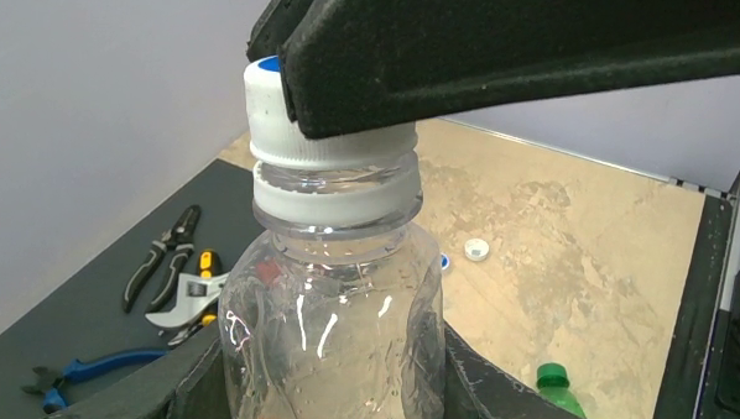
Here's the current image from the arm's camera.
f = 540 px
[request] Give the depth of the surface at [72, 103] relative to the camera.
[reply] I'd estimate 641 mm.
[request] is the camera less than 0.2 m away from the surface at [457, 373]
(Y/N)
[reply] Y
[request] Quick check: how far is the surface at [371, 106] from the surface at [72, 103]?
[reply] I'd say 679 mm.
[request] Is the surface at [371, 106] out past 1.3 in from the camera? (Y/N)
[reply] Y
